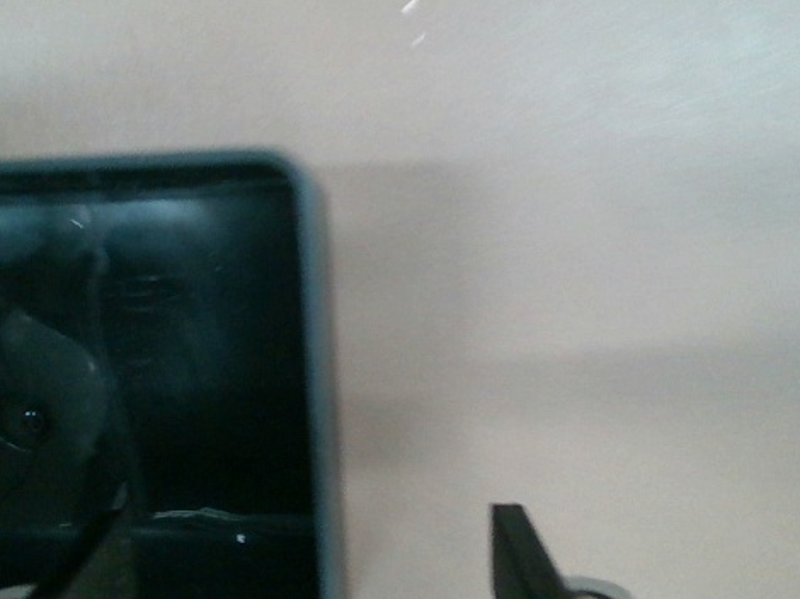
Query: State whether the box at (43, 336) appears left or right of the gripper.
Result: To line up with the box at (43, 336), the gripper must shift left.
Query: Along the approach direction, how far must the gripper still advance to reach the box at (43, 336)? Give it in m.
Result: Ignoring sideways offset, the box at (43, 336) is ahead of the fingertips along the tool axis by 0.132 m.
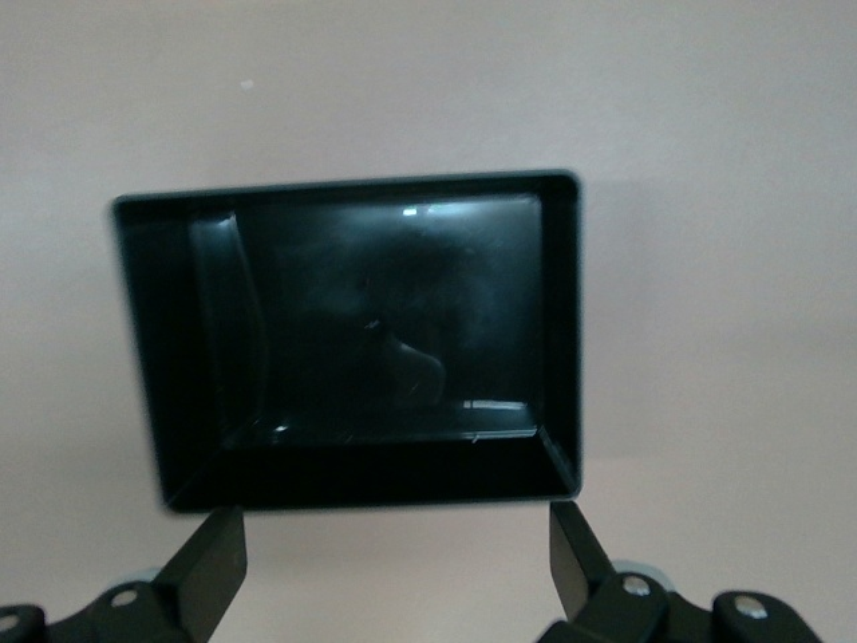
Query: State whether the box at (355, 344) appears left or right of the gripper.
Result: To line up with the box at (355, 344), the gripper must shift left.
Query: Along the approach direction, how far must the gripper still advance to reach the box at (355, 344)? Give it in m.
Result: Ignoring sideways offset, the box at (355, 344) is ahead of the fingertips along the tool axis by 0.310 m.
